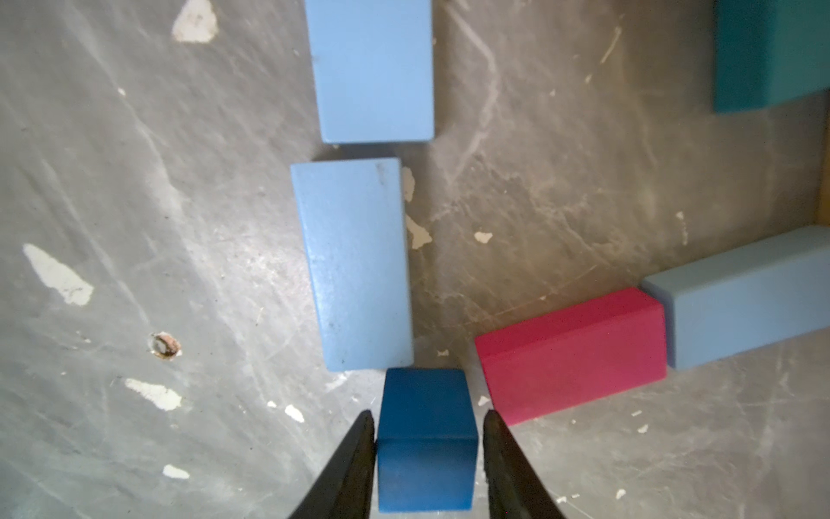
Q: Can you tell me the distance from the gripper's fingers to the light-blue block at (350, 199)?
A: 7.0 centimeters
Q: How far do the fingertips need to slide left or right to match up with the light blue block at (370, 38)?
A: left 1.2 centimeters
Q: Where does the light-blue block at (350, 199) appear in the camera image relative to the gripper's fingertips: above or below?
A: above
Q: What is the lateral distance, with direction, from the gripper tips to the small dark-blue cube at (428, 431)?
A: right 0.3 centimeters
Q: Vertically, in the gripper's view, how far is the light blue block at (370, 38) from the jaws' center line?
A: up 10.0 centimeters
